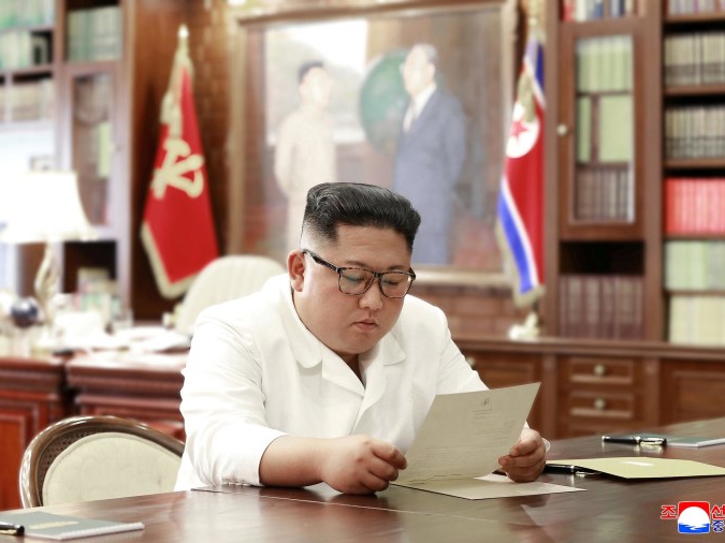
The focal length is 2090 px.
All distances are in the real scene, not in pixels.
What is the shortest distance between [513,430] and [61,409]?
4.30 meters

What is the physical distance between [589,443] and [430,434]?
44.4 inches

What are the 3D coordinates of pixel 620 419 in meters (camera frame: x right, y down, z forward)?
(1.03, 0.59, 8.35)

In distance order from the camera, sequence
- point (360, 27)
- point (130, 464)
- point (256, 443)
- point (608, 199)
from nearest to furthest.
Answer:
point (256, 443) < point (130, 464) < point (608, 199) < point (360, 27)

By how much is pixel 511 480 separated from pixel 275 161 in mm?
7547

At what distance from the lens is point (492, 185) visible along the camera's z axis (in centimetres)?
992

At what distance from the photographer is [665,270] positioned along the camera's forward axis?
8.61 m

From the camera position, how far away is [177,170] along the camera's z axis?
35.8ft

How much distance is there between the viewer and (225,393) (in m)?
3.44

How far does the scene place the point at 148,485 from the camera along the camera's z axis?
4.01m

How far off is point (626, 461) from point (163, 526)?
1.23 meters

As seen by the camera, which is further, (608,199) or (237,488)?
(608,199)

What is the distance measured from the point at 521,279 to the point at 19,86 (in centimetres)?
361

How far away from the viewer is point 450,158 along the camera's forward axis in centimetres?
1005

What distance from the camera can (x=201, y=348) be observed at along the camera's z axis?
3601 millimetres

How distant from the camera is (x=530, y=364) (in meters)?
8.56

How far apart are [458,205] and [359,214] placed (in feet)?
21.4

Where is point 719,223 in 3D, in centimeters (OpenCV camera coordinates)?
(145, -19, 847)

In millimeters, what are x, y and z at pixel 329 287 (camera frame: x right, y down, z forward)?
(-57, 26, 3551)

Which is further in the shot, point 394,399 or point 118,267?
point 118,267

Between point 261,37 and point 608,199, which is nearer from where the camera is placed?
point 608,199

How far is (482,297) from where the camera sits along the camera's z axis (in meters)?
9.98

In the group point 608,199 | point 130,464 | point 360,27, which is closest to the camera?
point 130,464
